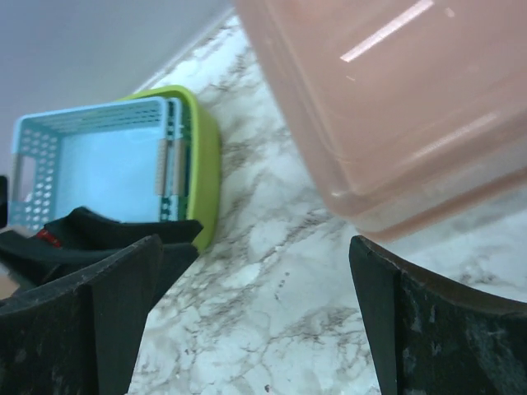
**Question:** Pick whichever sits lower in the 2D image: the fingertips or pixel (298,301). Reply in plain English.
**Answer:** In the 2D image, pixel (298,301) appears lower than the fingertips.

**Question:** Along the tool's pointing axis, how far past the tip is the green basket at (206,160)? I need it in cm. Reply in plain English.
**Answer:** 25.8 cm or so.

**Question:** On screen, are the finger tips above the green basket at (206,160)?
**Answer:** No.

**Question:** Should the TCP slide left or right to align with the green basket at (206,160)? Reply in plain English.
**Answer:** That's left.

